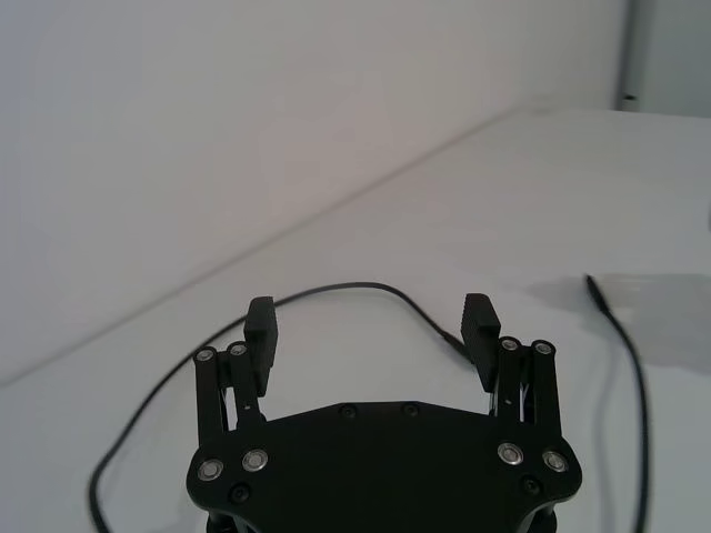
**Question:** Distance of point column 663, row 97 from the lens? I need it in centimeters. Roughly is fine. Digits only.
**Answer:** 94

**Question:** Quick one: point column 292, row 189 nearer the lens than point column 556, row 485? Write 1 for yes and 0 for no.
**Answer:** 0

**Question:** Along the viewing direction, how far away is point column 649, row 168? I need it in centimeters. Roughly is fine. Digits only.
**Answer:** 50

